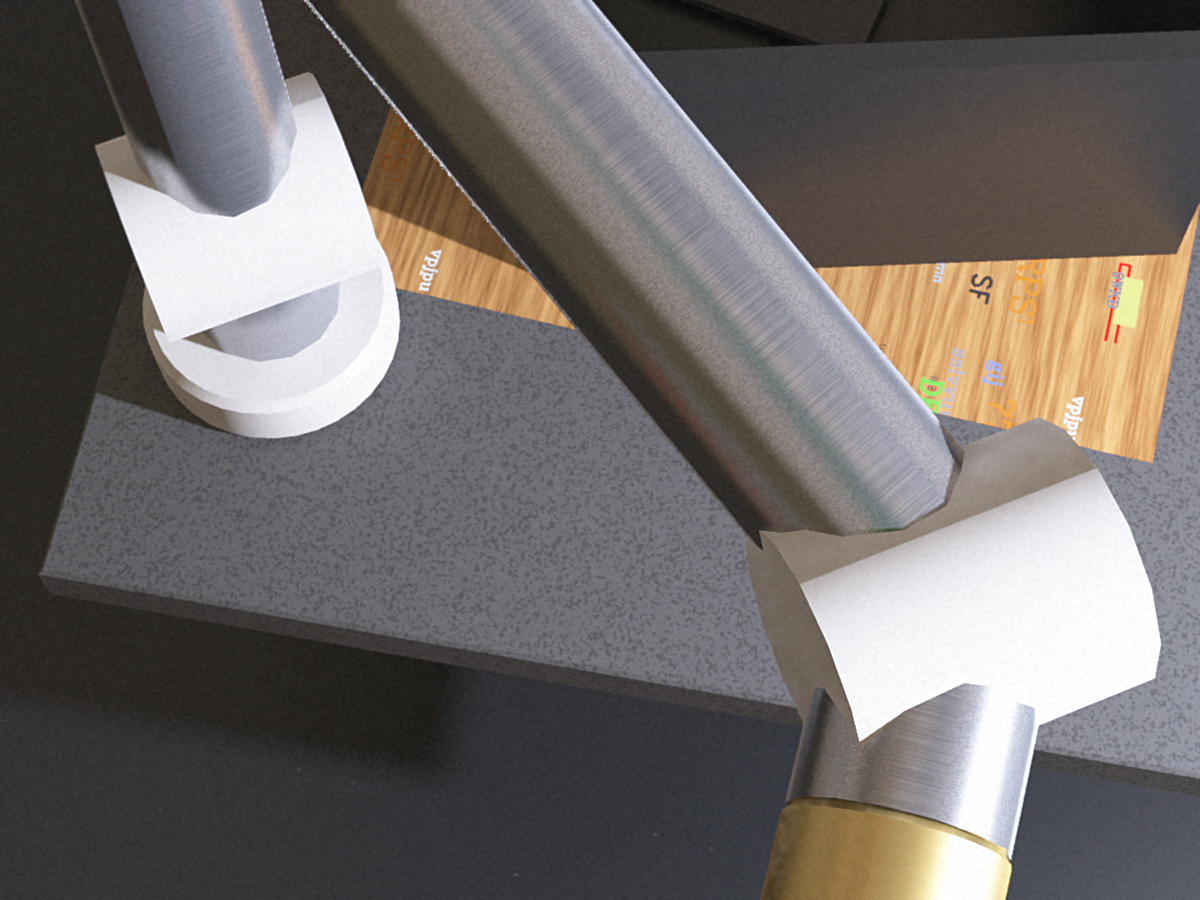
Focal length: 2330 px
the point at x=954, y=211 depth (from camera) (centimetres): 105.8
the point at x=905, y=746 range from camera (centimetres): 66.1
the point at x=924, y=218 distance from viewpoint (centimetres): 106.3
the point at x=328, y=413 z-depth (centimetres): 106.0
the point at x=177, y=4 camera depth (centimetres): 85.7
